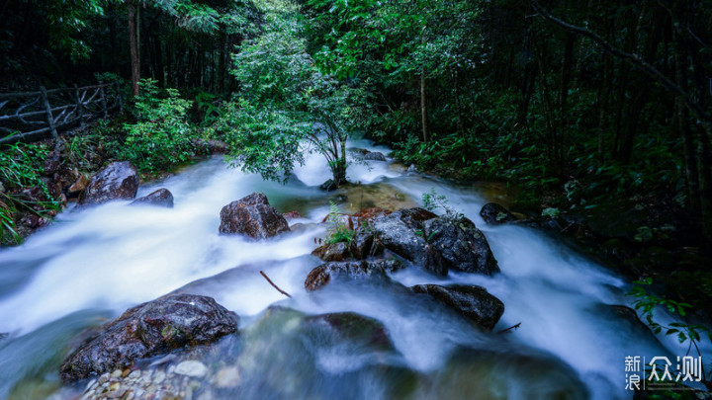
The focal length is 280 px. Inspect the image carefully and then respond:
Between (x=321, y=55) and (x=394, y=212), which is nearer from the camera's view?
(x=321, y=55)

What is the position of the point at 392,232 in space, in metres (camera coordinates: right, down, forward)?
(0.61, 0.55, 4.68)

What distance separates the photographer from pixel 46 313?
12.6 feet

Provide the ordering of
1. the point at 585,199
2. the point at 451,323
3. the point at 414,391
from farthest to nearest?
the point at 585,199 > the point at 451,323 > the point at 414,391

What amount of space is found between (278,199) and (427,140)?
237 inches

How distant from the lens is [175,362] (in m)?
2.82

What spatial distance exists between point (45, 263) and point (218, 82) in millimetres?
15611

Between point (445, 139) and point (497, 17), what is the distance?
14.8 feet

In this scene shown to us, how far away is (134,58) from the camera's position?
33.2 feet

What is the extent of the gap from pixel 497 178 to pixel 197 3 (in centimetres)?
1476

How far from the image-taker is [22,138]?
21.9ft

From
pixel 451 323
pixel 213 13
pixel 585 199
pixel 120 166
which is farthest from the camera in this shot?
pixel 213 13

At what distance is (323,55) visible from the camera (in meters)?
3.99

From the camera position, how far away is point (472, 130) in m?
9.51

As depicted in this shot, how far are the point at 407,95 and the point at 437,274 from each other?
10.9 m

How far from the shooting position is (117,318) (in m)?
3.52

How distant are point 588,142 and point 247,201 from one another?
805 cm

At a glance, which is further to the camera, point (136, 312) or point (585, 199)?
point (585, 199)

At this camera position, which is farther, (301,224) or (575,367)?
(301,224)

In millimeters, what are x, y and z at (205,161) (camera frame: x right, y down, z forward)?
(-5696, -1457, 10523)

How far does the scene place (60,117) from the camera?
26.8ft

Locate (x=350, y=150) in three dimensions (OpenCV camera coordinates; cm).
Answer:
(-21, -192, 1080)

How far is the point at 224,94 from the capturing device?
53.9 feet
